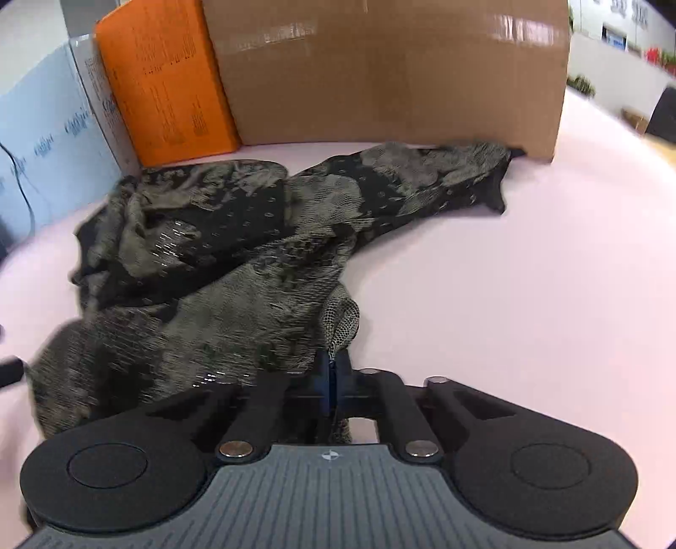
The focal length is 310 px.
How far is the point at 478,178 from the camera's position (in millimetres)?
267

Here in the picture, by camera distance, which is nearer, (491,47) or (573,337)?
(573,337)

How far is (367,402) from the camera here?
0.092 metres

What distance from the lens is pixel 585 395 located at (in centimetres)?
13.2

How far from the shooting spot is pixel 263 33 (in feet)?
0.980

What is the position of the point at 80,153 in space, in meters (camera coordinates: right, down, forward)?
(-0.423, -0.221, 0.383)

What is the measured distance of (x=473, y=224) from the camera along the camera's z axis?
245 mm

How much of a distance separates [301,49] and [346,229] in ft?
0.845

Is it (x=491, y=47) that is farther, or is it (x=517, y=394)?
(x=491, y=47)

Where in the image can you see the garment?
[211,253]

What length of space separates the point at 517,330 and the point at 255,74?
1.351 ft

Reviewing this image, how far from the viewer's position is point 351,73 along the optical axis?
1.053 ft

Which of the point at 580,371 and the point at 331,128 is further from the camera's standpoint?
the point at 331,128

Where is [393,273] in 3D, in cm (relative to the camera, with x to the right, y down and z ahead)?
(4.6, -0.7, 22.2)

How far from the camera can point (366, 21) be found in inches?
10.41

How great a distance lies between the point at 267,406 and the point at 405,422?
1.35 inches

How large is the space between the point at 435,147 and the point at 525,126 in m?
0.122

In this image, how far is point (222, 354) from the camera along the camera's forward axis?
16.8 centimetres
